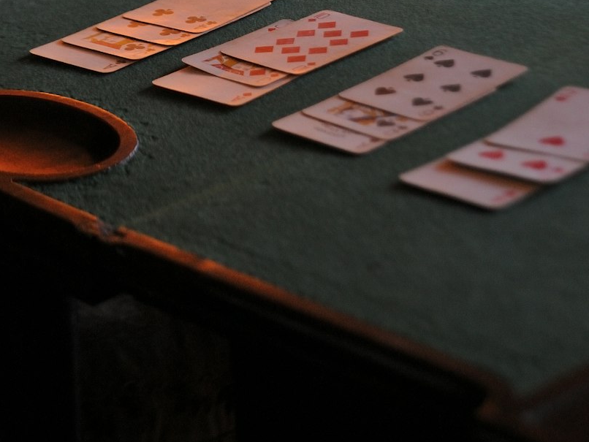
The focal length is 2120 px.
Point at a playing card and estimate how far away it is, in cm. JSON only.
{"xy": [309, 41], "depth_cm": 116.1}
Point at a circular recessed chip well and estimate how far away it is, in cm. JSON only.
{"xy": [24, 134], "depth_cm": 112.6}
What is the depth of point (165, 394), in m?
1.286
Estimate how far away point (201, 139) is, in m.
1.081
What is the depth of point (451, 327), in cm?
92.0
